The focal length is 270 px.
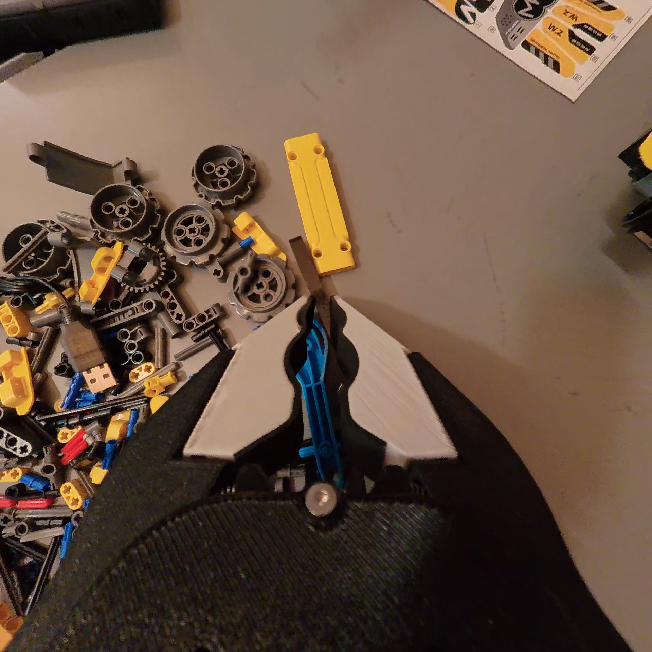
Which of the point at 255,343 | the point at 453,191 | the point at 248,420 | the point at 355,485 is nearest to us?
the point at 248,420

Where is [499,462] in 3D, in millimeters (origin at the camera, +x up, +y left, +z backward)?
(-31, -40, -63)

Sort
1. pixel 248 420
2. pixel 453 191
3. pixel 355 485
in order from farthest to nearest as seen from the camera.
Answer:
pixel 453 191, pixel 355 485, pixel 248 420

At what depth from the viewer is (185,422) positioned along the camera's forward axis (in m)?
0.07

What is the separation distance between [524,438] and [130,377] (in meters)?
0.22

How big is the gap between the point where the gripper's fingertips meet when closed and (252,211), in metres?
0.08

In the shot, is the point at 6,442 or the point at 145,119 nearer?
the point at 6,442

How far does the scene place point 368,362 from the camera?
91 mm

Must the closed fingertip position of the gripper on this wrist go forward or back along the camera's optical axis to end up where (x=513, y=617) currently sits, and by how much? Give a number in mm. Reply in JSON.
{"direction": "back", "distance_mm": 114}

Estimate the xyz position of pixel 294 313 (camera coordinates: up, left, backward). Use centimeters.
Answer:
(0.5, 1.3, -11.7)

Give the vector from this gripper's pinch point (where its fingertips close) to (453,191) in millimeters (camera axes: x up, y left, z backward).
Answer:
(70, -80, -19)

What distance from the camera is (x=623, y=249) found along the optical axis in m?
0.16

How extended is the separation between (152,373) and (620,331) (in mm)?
270

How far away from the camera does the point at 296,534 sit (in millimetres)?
47

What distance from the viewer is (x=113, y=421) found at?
0.15 m

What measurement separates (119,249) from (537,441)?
0.26 m

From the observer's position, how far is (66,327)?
0.469 ft

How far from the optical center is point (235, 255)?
6.42 inches

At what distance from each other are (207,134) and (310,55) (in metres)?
0.09

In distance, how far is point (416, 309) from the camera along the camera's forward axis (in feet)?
0.53

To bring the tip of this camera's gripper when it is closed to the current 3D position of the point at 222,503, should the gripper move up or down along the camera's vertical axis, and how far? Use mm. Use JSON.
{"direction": "down", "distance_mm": 48}

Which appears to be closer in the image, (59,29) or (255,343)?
(255,343)

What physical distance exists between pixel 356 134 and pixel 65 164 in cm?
17.3

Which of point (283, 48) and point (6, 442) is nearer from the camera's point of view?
point (6, 442)

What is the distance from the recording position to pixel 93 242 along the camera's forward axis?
0.15 m

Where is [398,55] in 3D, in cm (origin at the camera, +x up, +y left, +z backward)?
(18.2, -4.9, -18.4)

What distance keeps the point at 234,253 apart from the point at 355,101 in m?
0.13
